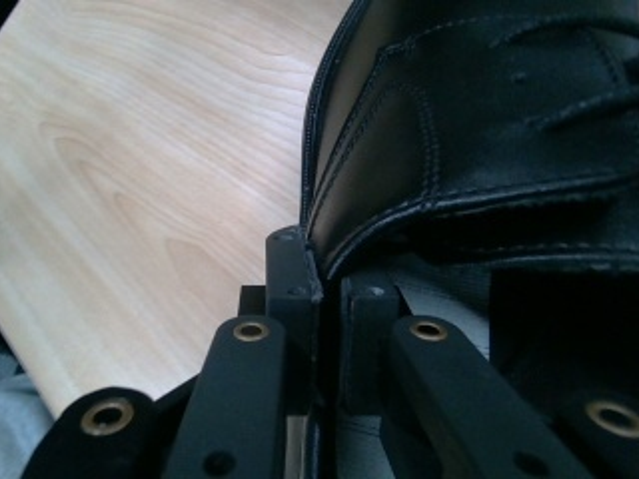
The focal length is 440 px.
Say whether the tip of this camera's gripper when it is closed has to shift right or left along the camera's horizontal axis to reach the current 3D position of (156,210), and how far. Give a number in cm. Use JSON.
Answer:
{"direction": "left", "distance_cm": 9.8}

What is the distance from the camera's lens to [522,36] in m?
0.10

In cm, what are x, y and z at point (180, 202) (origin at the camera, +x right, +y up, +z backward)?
(-8.4, 2.2, -25.4)

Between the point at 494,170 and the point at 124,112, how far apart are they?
0.28 meters

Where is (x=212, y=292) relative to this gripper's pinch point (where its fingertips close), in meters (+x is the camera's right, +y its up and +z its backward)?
(-0.056, -0.022, -0.118)

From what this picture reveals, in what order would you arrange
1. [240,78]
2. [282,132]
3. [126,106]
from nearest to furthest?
[282,132] < [240,78] < [126,106]

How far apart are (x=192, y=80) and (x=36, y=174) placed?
0.478ft

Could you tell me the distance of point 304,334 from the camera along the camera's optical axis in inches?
3.28

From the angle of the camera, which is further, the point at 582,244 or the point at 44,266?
the point at 44,266

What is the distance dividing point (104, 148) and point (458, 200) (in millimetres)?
279

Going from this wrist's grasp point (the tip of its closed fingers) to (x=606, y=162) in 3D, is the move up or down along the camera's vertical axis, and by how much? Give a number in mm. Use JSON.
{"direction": "up", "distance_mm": 20}

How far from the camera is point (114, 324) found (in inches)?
9.74

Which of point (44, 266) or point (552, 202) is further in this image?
point (44, 266)

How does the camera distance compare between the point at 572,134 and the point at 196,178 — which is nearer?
the point at 572,134

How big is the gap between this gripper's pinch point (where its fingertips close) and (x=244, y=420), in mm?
61

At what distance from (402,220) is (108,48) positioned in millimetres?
326

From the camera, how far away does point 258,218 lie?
233 mm

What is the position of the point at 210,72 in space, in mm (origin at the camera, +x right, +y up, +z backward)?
(-70, 107, -272)

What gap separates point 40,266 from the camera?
0.28 m

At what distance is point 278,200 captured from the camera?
231 millimetres

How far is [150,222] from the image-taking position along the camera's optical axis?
25.7 centimetres

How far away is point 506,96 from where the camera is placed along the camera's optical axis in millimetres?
90

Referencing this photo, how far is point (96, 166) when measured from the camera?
287mm

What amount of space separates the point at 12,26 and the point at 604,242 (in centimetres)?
49.0

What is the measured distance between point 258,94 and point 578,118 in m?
0.20

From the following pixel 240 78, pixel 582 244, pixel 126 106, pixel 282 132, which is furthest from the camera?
pixel 126 106

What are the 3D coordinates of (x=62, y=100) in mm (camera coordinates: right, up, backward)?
(-201, 109, -321)
